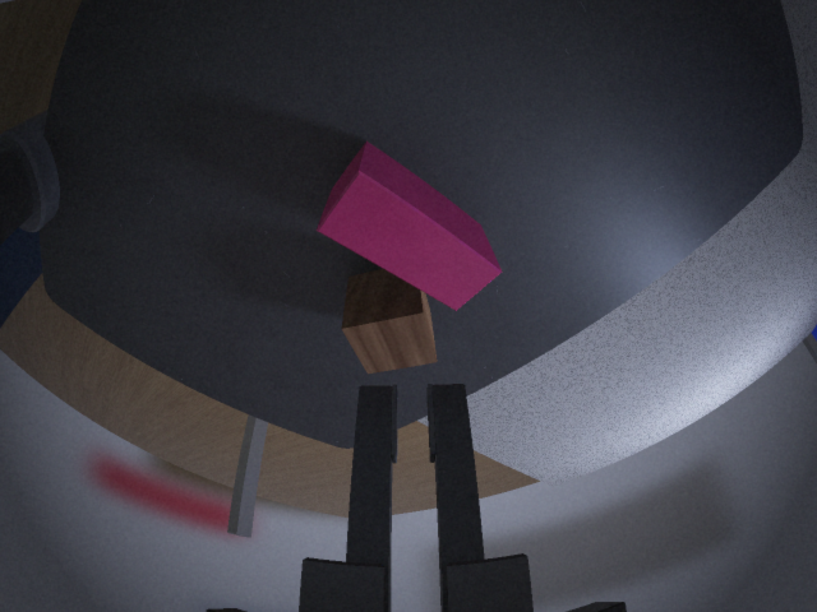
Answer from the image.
Sideways move to line up with point (x=267, y=112), please. In millimeters, please. 70 mm to the left
What's the approach-axis offset to the cube @ (x=387, y=323) from the fingertips in millimeters? approx. 55 mm
Is the block @ (x=409, y=228) less than 100 mm from the gripper's fingertips? (Y/N) Y
In the direction the gripper is pointing, how far off is point (x=243, y=26) in millimeters? approx. 93 mm
how much to nudge the hand left or right for the cube @ (x=387, y=323)
In millimeters, please. 12 mm to the left
Am I to the right of point (x=243, y=26), meaning I should slide left? (Y/N) Y
would 140 mm of forward travel leave the gripper short of point (x=557, y=321)
(Y/N) N
